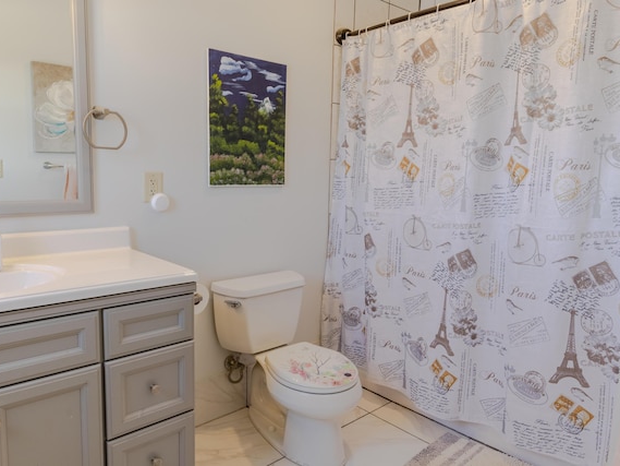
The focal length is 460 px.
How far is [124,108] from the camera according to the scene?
1.68 meters

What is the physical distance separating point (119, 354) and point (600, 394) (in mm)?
1629

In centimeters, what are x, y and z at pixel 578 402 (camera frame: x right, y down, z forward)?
(98, 62, 172)

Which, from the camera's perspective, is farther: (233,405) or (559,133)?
(233,405)

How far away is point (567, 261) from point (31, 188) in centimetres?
189

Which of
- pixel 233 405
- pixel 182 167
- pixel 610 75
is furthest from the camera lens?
pixel 233 405

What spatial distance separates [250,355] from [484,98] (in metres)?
1.48

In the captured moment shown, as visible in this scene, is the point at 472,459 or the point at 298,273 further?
the point at 298,273

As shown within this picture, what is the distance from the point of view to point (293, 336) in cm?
219

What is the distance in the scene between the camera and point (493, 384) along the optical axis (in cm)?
194

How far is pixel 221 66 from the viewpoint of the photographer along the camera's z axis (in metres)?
1.92

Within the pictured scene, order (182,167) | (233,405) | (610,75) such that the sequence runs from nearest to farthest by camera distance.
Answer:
(610,75), (182,167), (233,405)

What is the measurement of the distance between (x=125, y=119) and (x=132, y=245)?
0.47 m

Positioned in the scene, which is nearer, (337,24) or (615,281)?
(615,281)

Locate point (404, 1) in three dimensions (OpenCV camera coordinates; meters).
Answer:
(0.55, -1.33, 2.68)

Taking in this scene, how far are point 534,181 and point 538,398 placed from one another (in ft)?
2.75

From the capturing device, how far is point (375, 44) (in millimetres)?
2218

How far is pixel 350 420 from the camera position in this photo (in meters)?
2.22

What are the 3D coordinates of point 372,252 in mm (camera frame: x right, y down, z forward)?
(307, 97, 2293)

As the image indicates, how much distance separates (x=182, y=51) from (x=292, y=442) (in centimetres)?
164

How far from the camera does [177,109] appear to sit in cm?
182

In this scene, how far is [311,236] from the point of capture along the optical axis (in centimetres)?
242

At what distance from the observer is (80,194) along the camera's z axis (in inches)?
63.1
